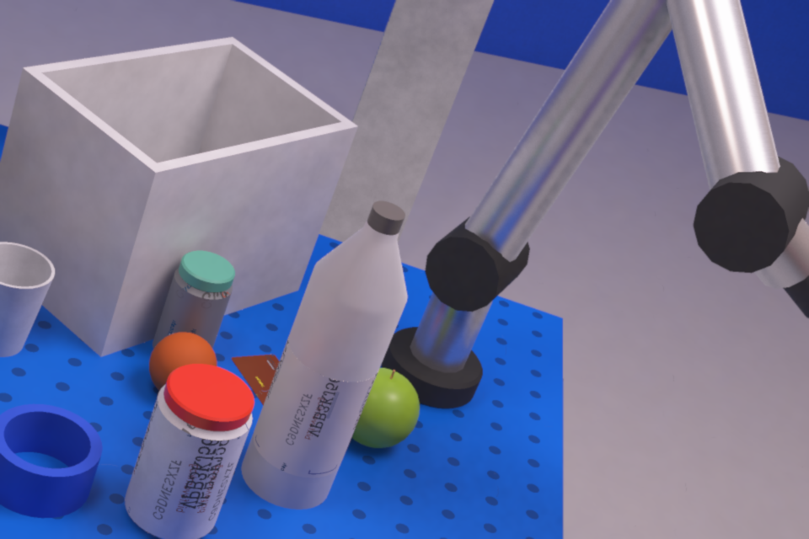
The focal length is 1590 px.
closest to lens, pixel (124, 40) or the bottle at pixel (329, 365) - the bottle at pixel (329, 365)
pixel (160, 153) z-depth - 180 cm
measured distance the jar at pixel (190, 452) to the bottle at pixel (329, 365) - 15 cm
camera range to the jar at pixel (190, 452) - 135 cm
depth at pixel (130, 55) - 168 cm
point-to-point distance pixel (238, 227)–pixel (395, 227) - 32 cm
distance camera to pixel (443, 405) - 171 cm
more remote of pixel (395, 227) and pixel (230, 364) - pixel (230, 364)
